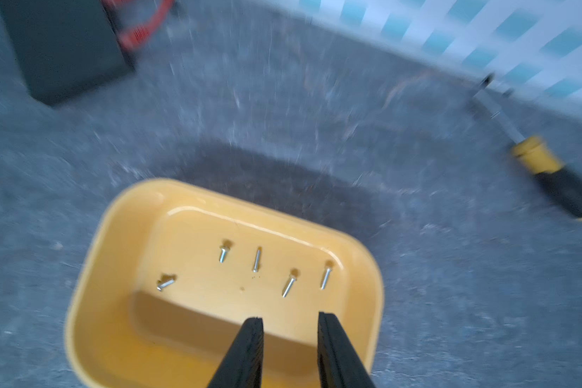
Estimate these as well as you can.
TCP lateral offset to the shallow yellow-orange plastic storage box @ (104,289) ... left by 17.3 cm
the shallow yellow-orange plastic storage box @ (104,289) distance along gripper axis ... 9.6 cm
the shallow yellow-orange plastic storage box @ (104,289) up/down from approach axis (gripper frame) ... down by 7.7 cm
